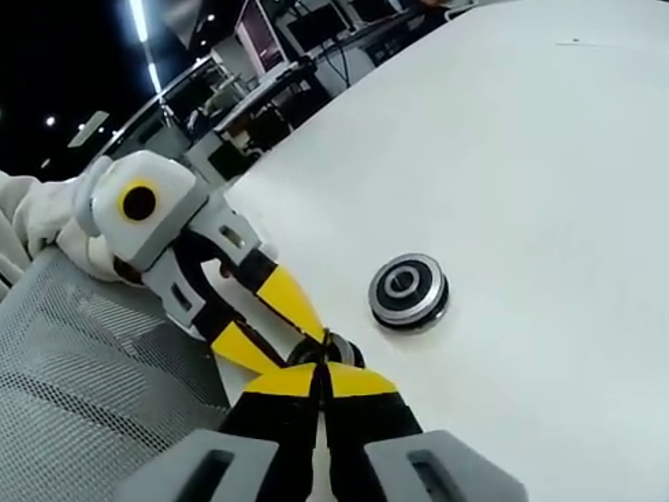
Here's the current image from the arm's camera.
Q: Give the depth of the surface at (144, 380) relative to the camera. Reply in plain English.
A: Close to 7.0 in.
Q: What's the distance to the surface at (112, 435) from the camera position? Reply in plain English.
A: 4.4 in.
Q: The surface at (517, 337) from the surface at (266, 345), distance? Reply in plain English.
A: About 5.1 in.
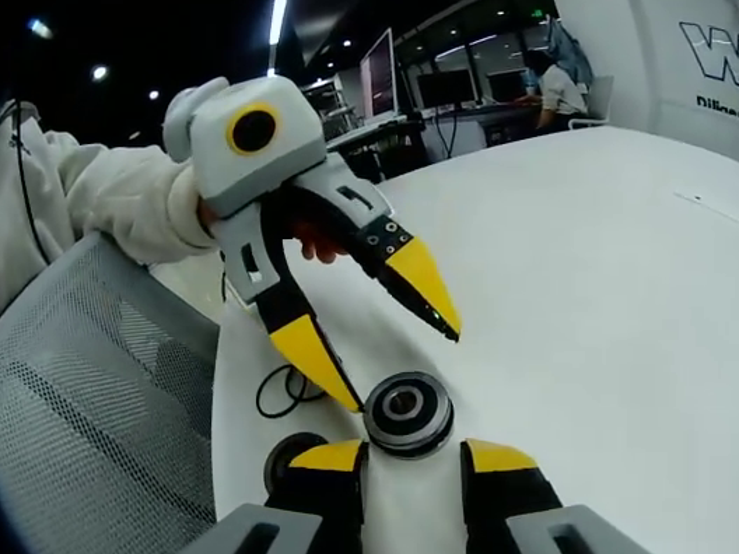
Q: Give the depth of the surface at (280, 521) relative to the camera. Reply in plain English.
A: Close to 2.0 in.
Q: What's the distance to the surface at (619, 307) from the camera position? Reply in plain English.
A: 5.5 in.
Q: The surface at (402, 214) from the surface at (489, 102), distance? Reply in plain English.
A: About 94.6 in.
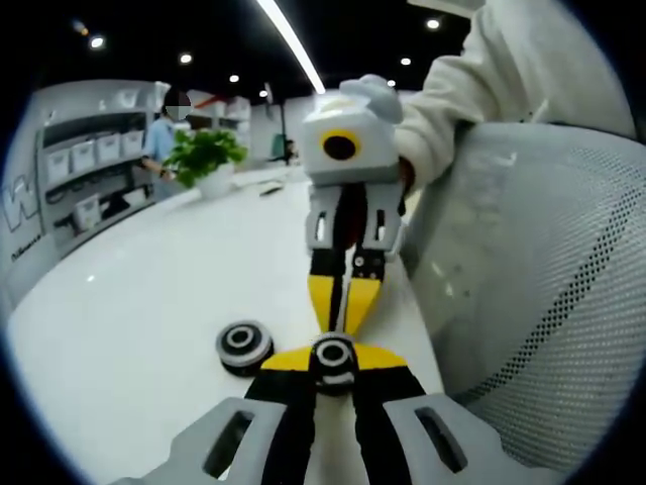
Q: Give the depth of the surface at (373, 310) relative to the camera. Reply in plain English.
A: Close to 7.1 in.
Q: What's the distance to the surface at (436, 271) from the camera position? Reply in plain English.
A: 8.9 in.
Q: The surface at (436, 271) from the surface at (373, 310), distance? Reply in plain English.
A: About 4.0 in.
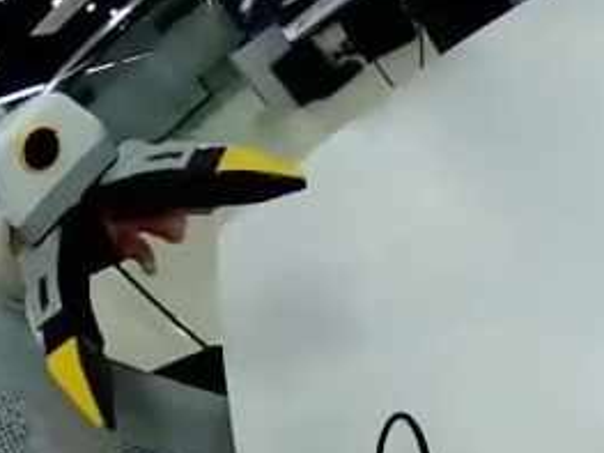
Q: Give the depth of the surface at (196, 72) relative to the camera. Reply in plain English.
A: Close to 196.4 in.
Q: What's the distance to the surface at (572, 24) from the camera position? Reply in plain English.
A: 14.2 in.
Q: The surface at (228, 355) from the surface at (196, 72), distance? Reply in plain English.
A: About 200.7 in.
